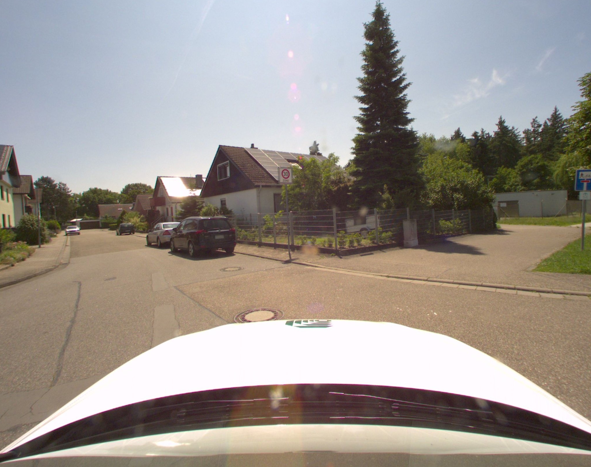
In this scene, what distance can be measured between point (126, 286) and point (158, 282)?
71cm

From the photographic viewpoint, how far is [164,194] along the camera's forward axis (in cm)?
3828

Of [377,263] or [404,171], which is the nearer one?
[377,263]

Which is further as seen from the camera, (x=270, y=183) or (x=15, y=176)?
(x=15, y=176)

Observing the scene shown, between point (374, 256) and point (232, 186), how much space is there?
606 inches

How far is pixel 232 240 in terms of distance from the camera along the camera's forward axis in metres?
12.0

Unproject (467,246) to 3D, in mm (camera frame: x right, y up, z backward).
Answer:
(7056, -511, -11401)

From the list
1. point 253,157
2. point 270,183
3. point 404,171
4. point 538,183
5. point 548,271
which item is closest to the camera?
point 548,271

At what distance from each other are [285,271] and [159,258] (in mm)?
6448

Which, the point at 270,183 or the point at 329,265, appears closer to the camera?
the point at 329,265

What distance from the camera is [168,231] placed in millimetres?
15908

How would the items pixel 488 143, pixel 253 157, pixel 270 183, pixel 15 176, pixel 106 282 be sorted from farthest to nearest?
pixel 488 143, pixel 15 176, pixel 253 157, pixel 270 183, pixel 106 282

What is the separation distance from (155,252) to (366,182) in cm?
1188

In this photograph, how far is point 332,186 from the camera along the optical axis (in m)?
17.5

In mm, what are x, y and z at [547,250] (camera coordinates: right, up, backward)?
(8757, -577, -9568)

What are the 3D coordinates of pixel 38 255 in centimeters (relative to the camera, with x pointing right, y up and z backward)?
(-1462, -118, -1670)

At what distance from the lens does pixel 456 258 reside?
28.3 feet

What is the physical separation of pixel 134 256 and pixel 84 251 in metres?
6.92

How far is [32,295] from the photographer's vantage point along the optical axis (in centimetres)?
678

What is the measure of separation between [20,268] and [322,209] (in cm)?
1426

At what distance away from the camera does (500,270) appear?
262 inches

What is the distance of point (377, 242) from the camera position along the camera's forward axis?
11.3 m

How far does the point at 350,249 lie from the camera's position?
10043 millimetres
